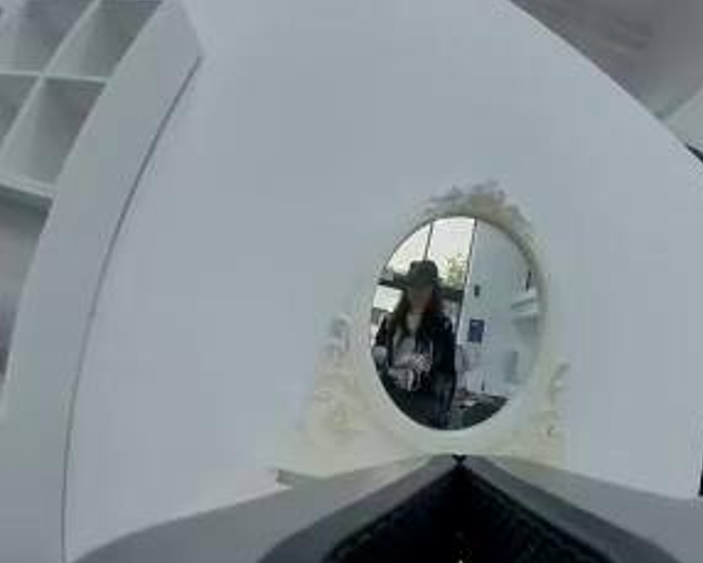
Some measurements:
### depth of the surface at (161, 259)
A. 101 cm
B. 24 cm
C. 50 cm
A

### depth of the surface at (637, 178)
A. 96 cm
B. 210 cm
A

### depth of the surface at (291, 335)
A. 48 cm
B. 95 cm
B

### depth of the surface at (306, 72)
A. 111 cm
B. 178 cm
A

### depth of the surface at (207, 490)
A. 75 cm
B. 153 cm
A

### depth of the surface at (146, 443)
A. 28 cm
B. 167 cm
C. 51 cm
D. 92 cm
D

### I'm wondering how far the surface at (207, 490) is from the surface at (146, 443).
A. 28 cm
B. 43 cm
A

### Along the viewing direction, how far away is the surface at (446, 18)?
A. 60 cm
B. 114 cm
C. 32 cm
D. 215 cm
B

